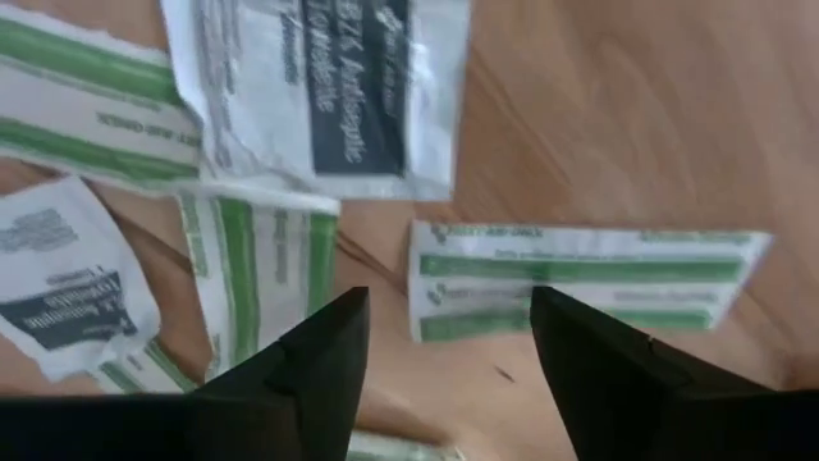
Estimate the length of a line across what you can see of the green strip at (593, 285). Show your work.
Actual size ≈ 9.5 cm
Endpoints: (407, 280), (739, 290)
Size in pixels = √((739 − 407)² + (290 − 280)²) = 332 px
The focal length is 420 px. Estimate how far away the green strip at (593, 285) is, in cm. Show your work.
Distance from the camera = focal length × actual size ÷ size in pixels = 420 × 9.5 ÷ 332 = 12.0 cm
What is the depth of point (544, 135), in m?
0.091
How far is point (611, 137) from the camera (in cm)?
9.2
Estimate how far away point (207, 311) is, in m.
0.119
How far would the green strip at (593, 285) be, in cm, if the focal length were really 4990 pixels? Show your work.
Distance from the camera = focal length × actual size ÷ size in pixels = 4990 × 9.5 ÷ 332 = 142.8 cm
